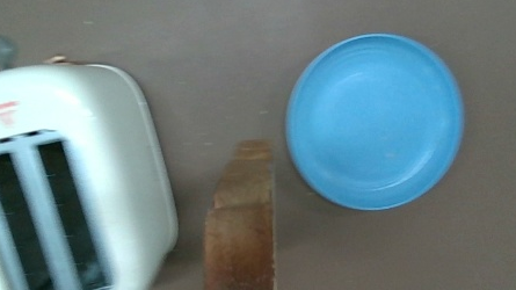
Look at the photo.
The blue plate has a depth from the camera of 52.3 cm.
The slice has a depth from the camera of 12.2 cm.
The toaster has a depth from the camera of 41.2 cm.
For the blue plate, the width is 20.5 cm.
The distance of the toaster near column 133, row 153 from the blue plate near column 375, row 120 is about 27.2 cm.
